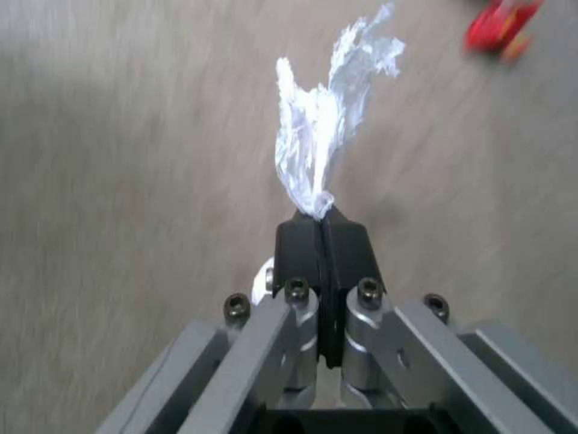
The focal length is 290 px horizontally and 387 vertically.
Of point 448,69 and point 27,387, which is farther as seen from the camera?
point 448,69

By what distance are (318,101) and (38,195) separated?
0.674 ft

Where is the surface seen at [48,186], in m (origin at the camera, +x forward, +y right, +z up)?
(0.210, -0.174, 0.017)

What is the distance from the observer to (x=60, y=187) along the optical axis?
0.687ft

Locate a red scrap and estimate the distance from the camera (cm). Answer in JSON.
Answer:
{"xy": [500, 28], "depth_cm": 26.4}

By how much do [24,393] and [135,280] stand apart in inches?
2.60

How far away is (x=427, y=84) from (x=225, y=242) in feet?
0.701

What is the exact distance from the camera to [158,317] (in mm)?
174

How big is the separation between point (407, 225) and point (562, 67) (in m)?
0.240

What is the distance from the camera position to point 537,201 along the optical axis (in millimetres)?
221

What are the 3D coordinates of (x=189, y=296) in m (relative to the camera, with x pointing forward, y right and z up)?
(0.180, -0.061, -0.036)

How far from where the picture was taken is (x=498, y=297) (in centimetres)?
18.8

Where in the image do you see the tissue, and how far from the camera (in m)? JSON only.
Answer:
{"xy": [320, 138], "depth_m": 0.137}

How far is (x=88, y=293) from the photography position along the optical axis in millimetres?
178

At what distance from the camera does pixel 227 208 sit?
0.207 meters

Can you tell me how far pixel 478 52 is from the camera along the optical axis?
0.295m

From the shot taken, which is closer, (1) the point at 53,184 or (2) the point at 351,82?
(2) the point at 351,82

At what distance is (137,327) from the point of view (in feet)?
0.562

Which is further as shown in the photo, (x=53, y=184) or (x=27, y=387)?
(x=53, y=184)
